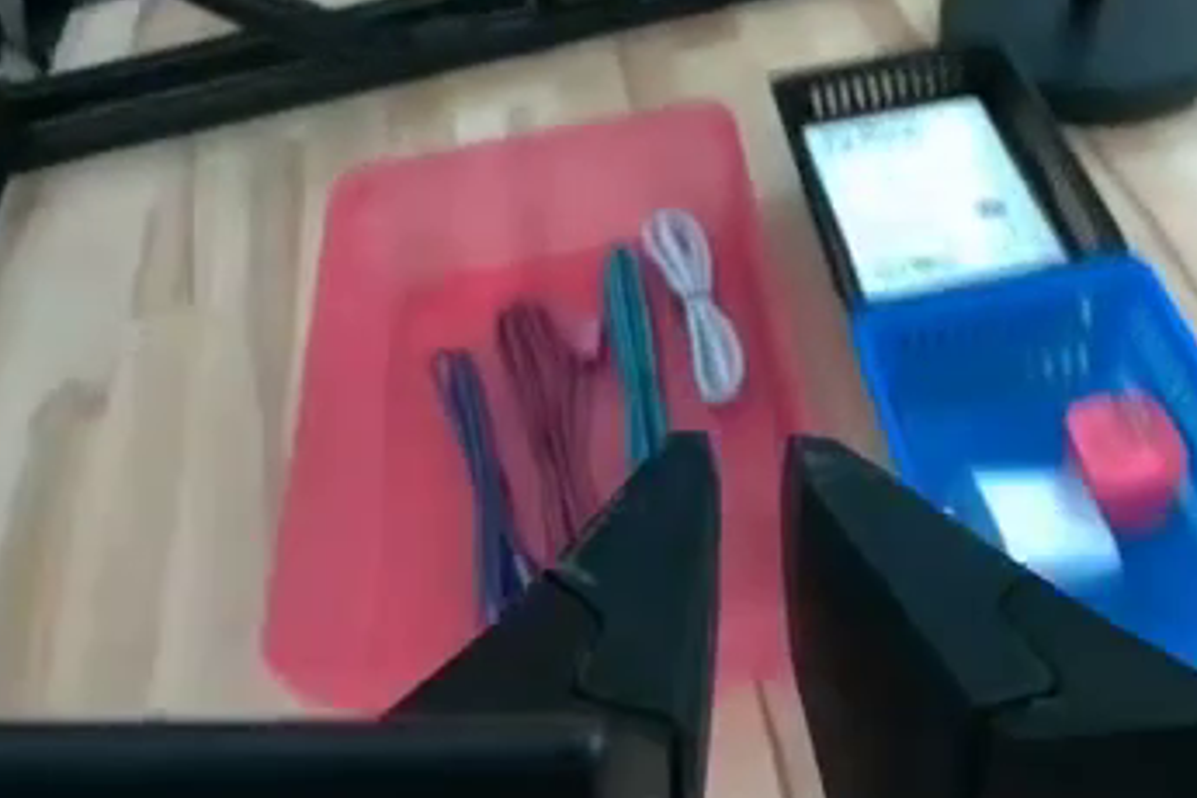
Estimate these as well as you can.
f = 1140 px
To centre the pink bin at pixel (372, 376) in the next shot, should the wrist yaw right or left?
left

From the camera's view, the white card at pixel (945, 196) is on which side of the tiny pink cube at pixel (1125, 452): left or right?
left

Which has less clearance from the photo's top edge, the tiny pink cube at pixel (1125, 452) or the white card at pixel (945, 196)?
the white card

